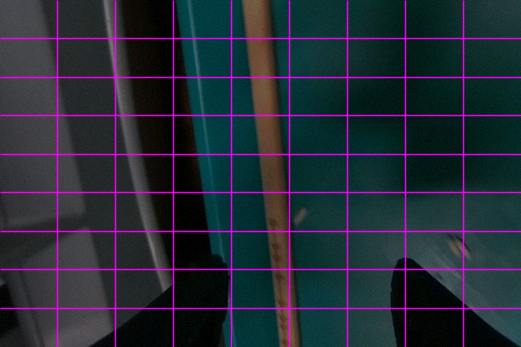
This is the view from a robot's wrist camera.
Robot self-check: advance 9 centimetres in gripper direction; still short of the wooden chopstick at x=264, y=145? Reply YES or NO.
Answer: NO.
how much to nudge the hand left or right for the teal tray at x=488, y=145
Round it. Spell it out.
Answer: Right five centimetres.
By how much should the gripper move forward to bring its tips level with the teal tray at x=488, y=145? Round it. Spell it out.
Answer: Two centimetres.
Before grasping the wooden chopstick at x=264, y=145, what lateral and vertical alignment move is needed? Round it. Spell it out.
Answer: Left one centimetre, then up two centimetres.
